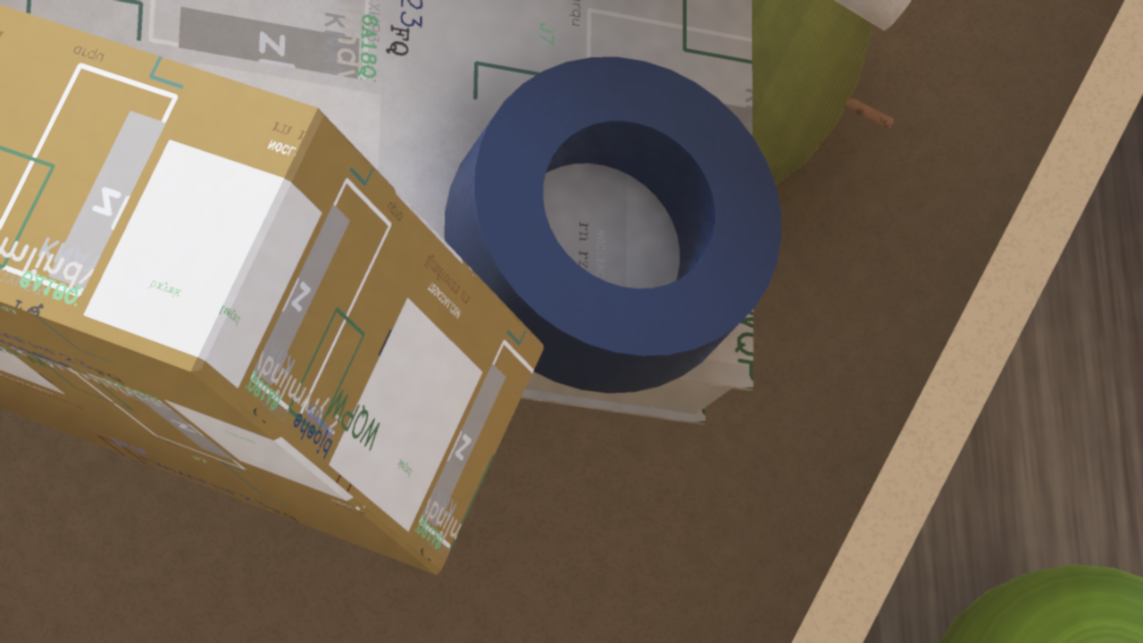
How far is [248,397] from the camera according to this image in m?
0.492

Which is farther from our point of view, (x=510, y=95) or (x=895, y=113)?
(x=895, y=113)

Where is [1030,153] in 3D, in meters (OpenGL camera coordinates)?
(0.099, 0.036, -0.811)

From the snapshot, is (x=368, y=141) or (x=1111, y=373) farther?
(x=1111, y=373)

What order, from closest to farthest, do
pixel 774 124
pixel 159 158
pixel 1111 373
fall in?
pixel 159 158 → pixel 774 124 → pixel 1111 373

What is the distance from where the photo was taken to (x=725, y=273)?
2.181 ft

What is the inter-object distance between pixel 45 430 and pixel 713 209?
17.0 centimetres

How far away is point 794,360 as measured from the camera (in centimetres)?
78.8

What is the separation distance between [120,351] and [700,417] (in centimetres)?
23.3

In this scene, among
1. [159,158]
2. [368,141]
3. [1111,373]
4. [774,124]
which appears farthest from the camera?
[1111,373]

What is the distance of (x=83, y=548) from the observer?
0.759 m

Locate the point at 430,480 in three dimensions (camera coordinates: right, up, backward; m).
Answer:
(-0.020, -0.023, -0.544)

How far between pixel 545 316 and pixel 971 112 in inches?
7.53

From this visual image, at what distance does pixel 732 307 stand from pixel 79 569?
6.58 inches

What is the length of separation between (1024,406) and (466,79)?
0.169m

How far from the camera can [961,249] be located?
80.1 centimetres

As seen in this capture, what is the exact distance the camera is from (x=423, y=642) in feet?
2.488

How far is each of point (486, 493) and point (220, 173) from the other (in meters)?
0.290

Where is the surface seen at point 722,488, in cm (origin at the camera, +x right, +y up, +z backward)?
(3.1, -3.4, -77.6)

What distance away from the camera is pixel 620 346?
25.71 inches

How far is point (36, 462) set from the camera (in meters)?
0.765

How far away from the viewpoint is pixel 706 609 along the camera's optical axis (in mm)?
766
